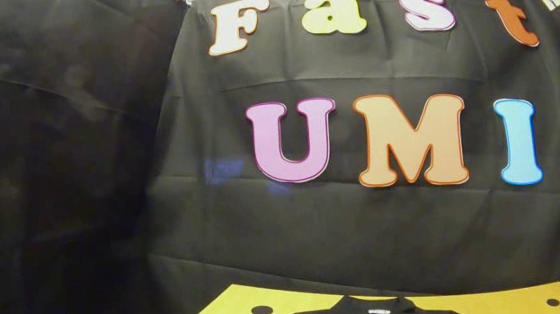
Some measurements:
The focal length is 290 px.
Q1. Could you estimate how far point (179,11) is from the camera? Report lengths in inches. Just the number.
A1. 44

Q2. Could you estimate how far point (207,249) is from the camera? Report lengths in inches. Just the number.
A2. 37

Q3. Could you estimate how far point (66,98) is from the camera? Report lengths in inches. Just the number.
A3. 21

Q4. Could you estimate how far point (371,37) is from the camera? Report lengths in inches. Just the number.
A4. 33

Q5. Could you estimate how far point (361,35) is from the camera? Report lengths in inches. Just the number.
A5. 34

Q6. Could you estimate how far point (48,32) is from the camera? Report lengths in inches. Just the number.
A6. 18

